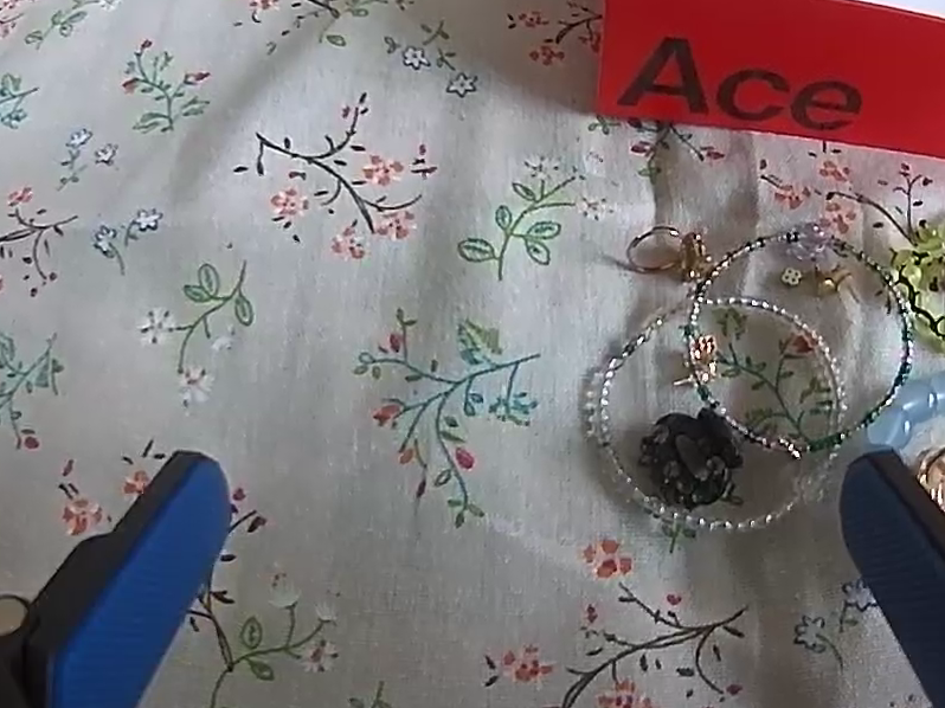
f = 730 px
Hey, how wide's the dark beaded charm near (688,456) (cm)? Answer: 2.3 centimetres
Guess how far the pale floral-print bedspread near (110,171) is from the lens. Measure in cm. Answer: 20.6 centimetres
Guess how far the open red cardboard box near (844,90) is from the lens. Measure in cm. Answer: 19.2 centimetres
